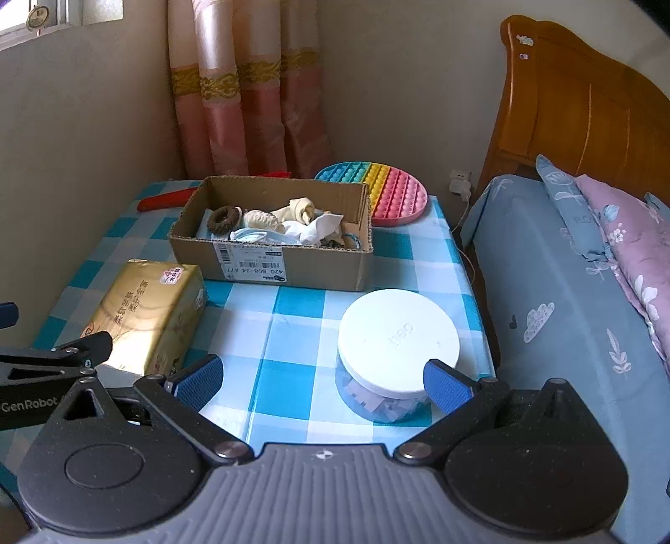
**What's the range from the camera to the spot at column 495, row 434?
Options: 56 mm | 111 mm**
56 mm

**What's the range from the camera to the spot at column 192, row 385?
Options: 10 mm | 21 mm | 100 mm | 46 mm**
100 mm

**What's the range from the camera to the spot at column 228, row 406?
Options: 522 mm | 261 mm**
261 mm

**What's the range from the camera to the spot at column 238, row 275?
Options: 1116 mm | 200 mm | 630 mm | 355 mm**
355 mm

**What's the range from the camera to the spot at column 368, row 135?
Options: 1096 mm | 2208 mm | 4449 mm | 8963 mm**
1096 mm

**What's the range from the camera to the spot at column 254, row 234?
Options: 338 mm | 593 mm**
338 mm

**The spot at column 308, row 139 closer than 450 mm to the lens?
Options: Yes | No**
No

